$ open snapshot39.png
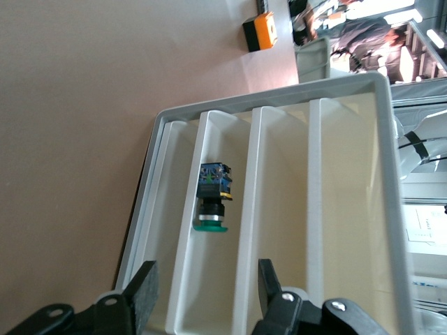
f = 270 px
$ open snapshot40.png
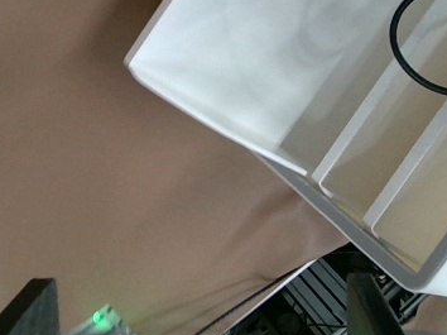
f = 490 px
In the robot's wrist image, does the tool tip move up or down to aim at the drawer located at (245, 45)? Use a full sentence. In this camera frame, the fingers aim at the drawer located at (245, 45) once they move up.
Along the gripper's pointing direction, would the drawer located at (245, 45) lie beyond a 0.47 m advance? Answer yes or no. No
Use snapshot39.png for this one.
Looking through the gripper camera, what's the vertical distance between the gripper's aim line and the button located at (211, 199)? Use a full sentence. The vertical component of the button located at (211, 199)'s offset from the gripper axis, in the wrist image, is 0.017 m up.
